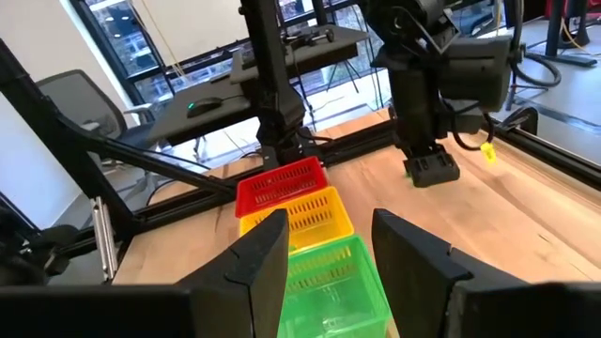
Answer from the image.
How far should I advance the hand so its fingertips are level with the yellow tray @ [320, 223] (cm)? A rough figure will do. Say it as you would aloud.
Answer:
Thirty-two centimetres.
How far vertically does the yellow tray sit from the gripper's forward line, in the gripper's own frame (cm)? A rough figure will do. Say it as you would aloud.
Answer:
Twenty centimetres down.
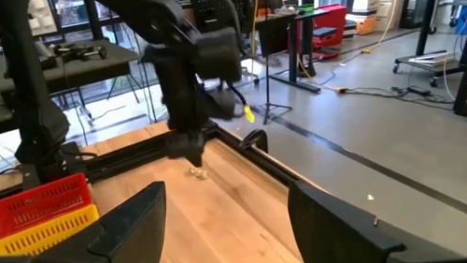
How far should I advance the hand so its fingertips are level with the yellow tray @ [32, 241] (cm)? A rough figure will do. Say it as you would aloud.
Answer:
Twenty-seven centimetres.
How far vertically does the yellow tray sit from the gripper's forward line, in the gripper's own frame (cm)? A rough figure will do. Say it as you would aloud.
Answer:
Twenty-four centimetres down.
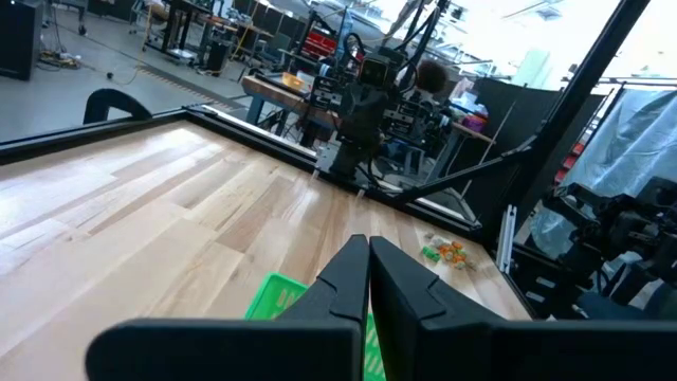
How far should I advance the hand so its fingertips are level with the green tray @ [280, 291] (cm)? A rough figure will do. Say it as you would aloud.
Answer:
Fifteen centimetres.
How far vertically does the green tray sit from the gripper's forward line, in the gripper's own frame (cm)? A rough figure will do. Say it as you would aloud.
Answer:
Twelve centimetres down.
